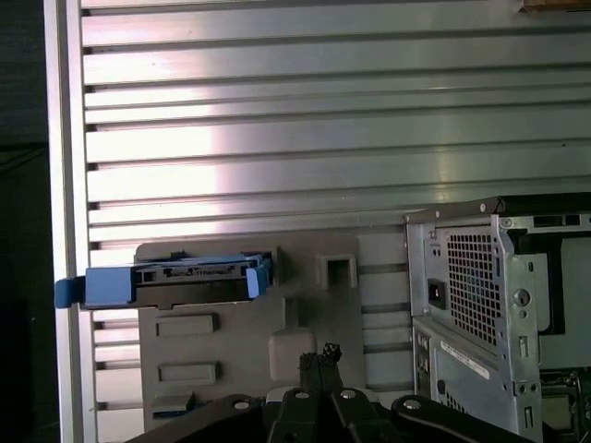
### Between the point at [526, 343] and the point at [413, 92], how much farther out is the latter?
About 17.6 cm further away.

### Say whether the point at [36, 371] sits closer to the lens than the point at [327, 231] does. Write 1 for yes and 0 for no.
0

### distance from camera to the point at [563, 35]?
37.8 cm.

### What depth would a depth sensor at the camera report for the point at [79, 371]?
About 36.0 cm.

### What's the z-distance of the point at [564, 395] from the camera?
34.6 cm from the camera.

### How far is the point at [564, 395] from the point at [413, 92]?
Approximately 33.0 cm.

